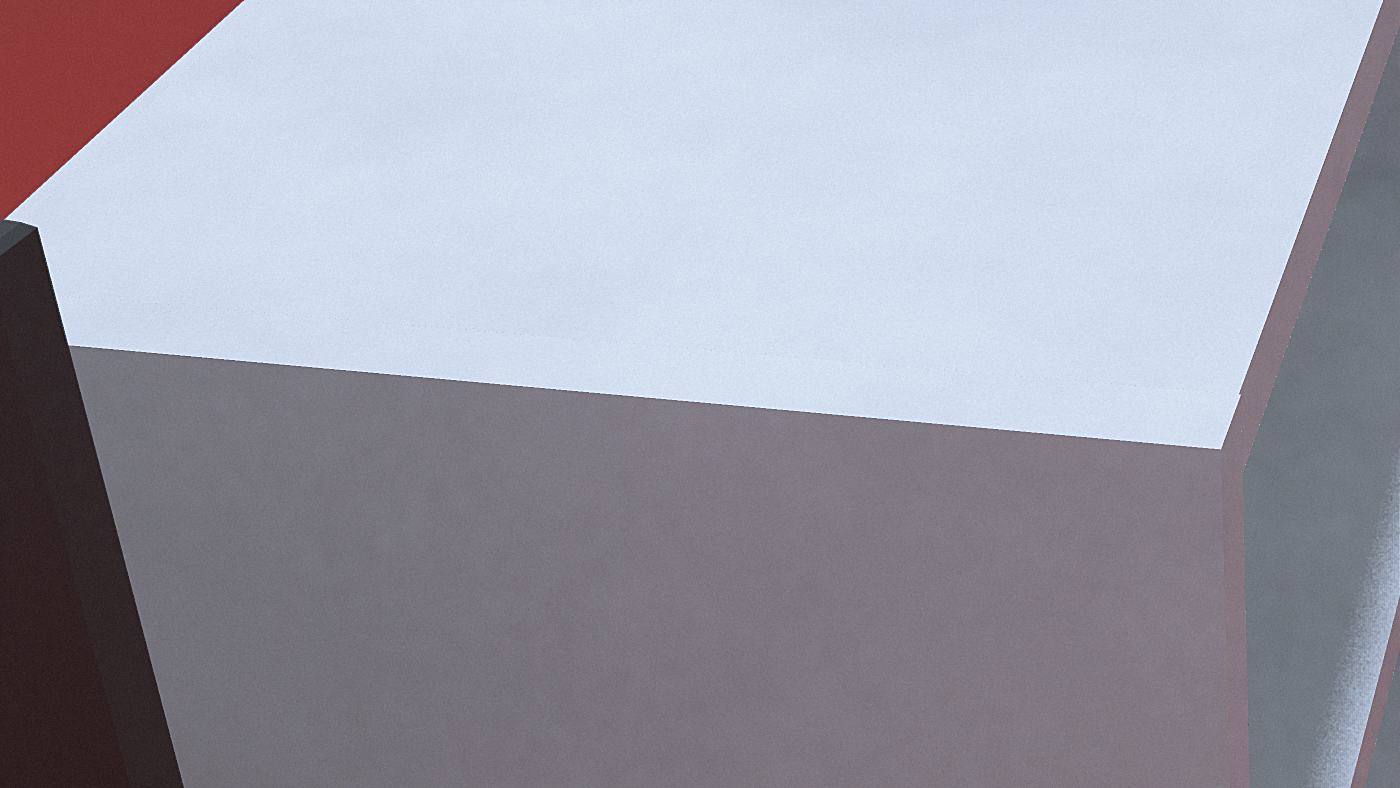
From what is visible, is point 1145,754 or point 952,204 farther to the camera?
point 952,204

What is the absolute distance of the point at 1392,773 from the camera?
0.853m

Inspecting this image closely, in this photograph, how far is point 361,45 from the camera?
59.0cm

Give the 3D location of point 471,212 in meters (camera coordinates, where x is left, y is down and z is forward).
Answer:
(0.040, -0.032, 0.522)

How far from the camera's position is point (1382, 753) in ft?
2.826

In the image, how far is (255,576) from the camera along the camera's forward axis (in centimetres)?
51.0

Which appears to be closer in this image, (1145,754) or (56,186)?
(1145,754)

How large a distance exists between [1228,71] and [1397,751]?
1.245 feet

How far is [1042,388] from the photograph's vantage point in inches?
17.70

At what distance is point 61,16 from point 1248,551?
0.956 m

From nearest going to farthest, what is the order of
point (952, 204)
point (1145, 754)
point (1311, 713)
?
point (1145, 754) → point (952, 204) → point (1311, 713)

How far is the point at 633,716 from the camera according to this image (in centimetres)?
49.8

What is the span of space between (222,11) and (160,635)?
0.988 meters

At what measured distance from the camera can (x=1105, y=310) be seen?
18.44 inches

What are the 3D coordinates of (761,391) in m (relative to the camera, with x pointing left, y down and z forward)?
(-0.010, 0.000, 0.458)

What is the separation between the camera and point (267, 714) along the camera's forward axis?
52.8cm

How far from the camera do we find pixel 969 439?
0.444 m

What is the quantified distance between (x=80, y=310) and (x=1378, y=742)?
1.594 feet

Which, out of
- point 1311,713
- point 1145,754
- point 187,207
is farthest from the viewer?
point 1311,713

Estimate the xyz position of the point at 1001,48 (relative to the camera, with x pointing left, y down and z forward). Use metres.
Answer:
(-0.057, -0.065, 0.555)

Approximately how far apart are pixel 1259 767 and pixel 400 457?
0.728ft

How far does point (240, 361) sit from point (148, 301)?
0.031m
